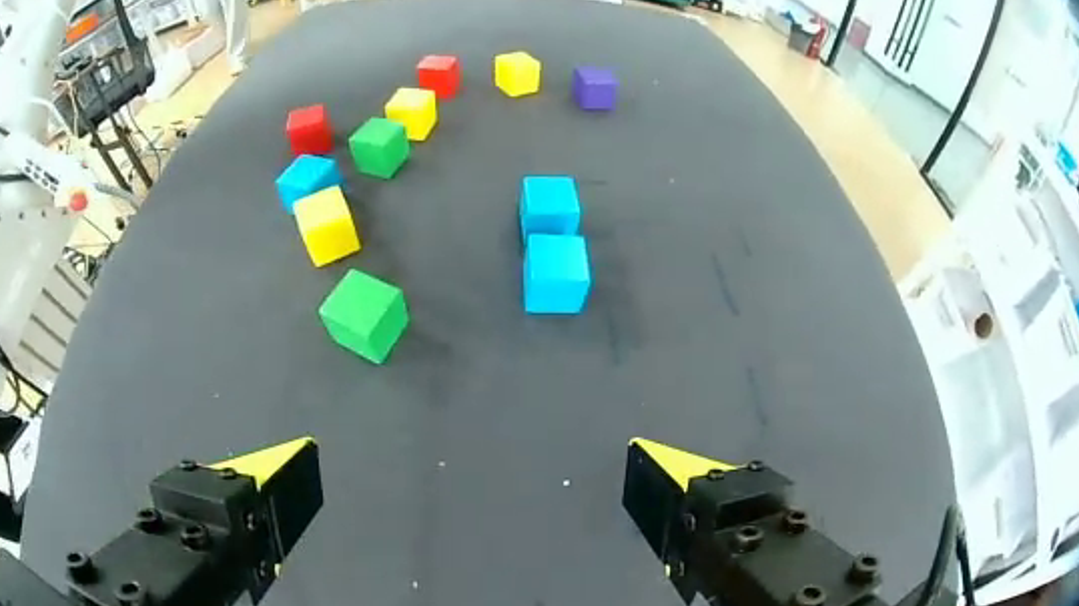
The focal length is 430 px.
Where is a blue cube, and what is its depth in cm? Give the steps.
Location: (558, 269)
Edges: (557, 235), (557, 314)
Size in the image = 314 - 235 = 79 px
True size ≈ 4.1 cm
Distance = focal length * true size / size in the image = 430 * 4.1 / 79 = 22.3 cm
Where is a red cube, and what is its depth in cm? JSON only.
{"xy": [438, 71], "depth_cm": 32.9}
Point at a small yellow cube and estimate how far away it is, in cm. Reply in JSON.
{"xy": [518, 71], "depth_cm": 33.4}
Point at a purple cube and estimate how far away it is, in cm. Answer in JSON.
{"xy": [592, 81], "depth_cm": 32.1}
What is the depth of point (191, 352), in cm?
20.6
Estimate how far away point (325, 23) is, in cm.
49.7
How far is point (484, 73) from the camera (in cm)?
38.1
